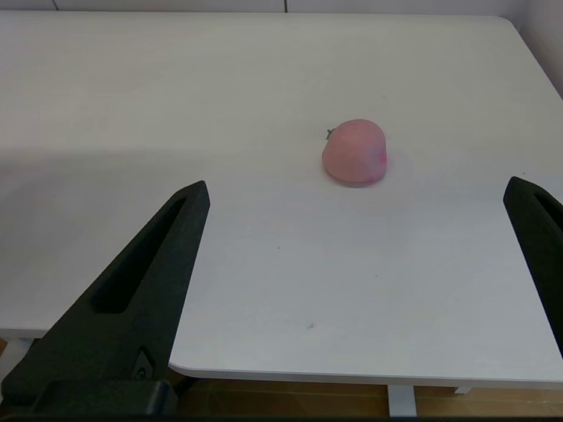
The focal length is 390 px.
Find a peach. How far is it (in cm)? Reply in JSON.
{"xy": [355, 152], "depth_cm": 34.3}
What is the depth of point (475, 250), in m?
0.307
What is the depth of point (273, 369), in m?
0.252
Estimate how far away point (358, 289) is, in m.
0.288
